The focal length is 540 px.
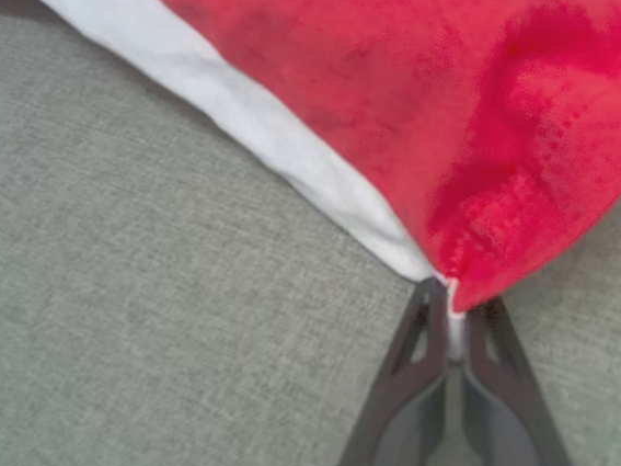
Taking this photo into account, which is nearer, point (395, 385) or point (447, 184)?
point (395, 385)

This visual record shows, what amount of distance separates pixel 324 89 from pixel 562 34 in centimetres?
4.7

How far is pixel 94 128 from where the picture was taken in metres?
0.161

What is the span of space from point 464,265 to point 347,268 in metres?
0.025

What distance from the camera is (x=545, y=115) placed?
87 mm

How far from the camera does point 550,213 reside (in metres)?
0.085

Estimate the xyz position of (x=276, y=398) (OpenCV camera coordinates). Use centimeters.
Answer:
(-0.6, 2.9, 9.9)

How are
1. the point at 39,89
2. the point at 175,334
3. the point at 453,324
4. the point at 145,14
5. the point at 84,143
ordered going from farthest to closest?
the point at 39,89 → the point at 84,143 → the point at 145,14 → the point at 175,334 → the point at 453,324

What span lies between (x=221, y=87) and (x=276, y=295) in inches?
1.91

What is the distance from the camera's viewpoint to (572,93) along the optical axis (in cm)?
8.6

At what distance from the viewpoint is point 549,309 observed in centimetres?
8.7

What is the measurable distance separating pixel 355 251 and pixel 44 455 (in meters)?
0.070

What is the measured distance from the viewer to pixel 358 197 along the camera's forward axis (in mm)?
111

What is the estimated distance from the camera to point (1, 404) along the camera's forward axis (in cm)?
12.6

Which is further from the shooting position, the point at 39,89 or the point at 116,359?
the point at 39,89

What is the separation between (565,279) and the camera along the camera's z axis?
0.089 metres

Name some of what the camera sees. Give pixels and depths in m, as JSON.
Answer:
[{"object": "garment", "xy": [377, 19], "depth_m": 0.103}]

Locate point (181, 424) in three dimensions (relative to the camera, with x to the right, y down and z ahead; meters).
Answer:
(-0.023, 0.035, 0.105)
